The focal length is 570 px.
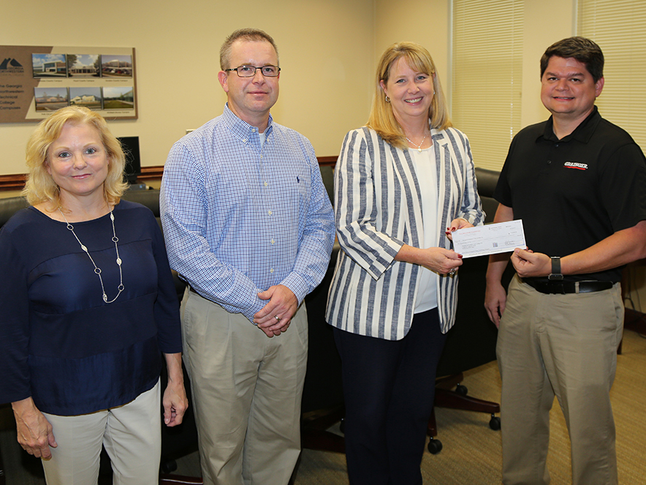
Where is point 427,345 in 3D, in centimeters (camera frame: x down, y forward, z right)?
(37, 205, 38)

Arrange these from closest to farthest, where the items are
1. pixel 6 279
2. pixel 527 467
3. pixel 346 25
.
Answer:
pixel 6 279
pixel 527 467
pixel 346 25

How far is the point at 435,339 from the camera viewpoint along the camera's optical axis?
6.74 feet

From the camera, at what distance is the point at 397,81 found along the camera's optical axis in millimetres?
1942

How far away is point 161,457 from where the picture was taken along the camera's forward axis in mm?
2436

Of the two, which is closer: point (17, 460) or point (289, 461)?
point (289, 461)

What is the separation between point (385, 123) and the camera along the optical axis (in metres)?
2.00

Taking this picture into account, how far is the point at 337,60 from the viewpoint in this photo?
6976mm

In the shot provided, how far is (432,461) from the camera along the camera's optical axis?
8.73 feet

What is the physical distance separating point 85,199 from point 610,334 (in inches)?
69.0

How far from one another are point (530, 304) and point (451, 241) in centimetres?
37

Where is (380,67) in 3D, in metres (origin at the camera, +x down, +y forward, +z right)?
(-0.61, 1.99, 0.20)

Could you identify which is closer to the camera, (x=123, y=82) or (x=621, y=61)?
(x=621, y=61)

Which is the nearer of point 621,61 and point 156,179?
point 621,61

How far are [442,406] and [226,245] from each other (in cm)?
186

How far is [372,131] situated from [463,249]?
1.72 ft

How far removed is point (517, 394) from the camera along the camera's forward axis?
216cm

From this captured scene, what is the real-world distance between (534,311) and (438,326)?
13.8 inches

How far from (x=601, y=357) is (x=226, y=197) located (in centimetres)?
137

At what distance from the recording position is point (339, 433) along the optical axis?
2900 mm

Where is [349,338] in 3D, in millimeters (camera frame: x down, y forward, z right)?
(335, 1980, 93)

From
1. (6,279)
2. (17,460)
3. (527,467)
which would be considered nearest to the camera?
(6,279)

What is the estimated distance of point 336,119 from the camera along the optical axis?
7.07 m
